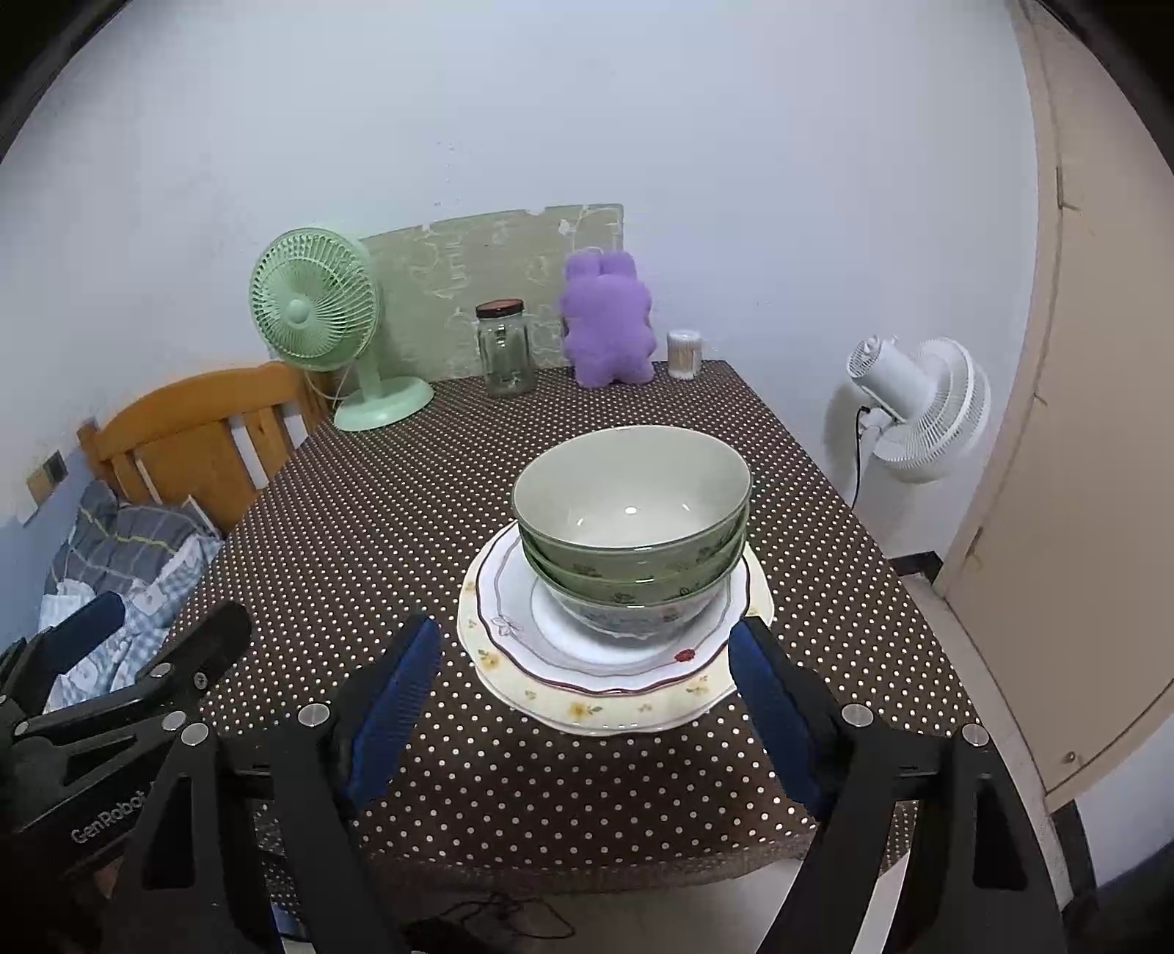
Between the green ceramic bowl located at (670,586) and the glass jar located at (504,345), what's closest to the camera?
The green ceramic bowl
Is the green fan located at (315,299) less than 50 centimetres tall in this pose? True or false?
True
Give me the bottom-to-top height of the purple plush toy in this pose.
17.9 centimetres
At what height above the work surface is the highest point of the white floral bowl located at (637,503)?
13.5 centimetres
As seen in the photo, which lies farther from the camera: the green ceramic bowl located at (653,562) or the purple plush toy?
The purple plush toy
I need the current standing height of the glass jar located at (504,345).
13.9 centimetres
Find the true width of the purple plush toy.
12.5 centimetres
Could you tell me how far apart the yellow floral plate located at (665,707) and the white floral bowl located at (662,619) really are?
4.9 centimetres
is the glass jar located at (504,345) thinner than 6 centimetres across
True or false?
False
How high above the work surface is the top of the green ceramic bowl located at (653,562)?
13.2 centimetres
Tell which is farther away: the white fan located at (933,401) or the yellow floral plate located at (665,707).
The white fan
